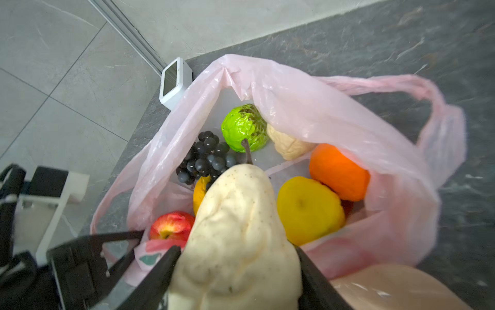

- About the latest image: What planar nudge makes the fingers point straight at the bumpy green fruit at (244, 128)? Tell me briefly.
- Roughly 13 mm right and 11 mm up.
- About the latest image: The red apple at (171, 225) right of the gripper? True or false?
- False
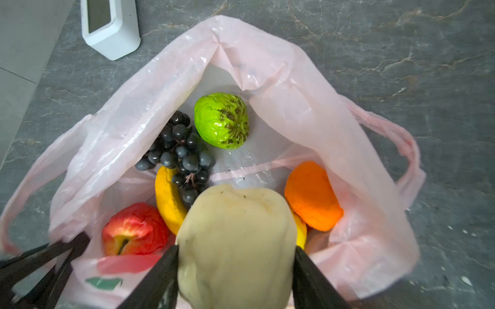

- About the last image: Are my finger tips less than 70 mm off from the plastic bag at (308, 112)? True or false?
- False
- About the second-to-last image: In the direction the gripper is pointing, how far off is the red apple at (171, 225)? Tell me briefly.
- About 99 mm along the axis.
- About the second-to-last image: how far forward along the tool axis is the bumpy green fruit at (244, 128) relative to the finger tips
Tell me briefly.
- Around 165 mm forward.
